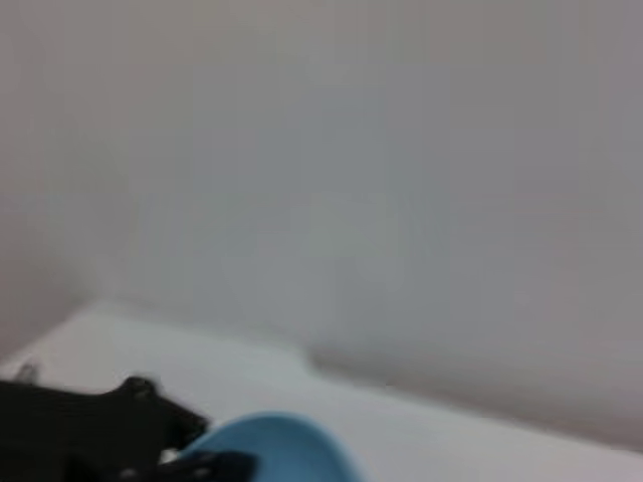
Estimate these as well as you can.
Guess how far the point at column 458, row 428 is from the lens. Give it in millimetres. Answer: 429 mm
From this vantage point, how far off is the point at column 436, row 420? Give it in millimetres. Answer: 443 mm
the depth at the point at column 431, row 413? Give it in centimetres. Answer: 45.0 cm
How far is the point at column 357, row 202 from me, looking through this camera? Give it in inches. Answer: 17.1 in
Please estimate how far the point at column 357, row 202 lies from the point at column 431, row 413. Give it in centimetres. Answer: 16.5 cm
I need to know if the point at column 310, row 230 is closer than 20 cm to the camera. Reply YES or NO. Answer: NO
